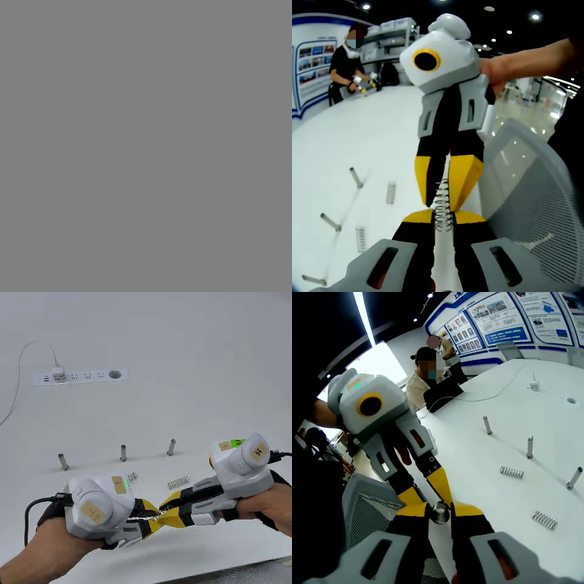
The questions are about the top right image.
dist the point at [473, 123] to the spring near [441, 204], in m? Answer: 0.077 meters
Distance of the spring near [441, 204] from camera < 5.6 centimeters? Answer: Nope
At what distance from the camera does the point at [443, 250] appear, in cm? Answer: 16.1 centimeters
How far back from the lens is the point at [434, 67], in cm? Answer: 10.7 centimeters
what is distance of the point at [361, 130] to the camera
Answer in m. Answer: 0.480 meters
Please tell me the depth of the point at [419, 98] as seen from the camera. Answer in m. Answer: 0.956 meters
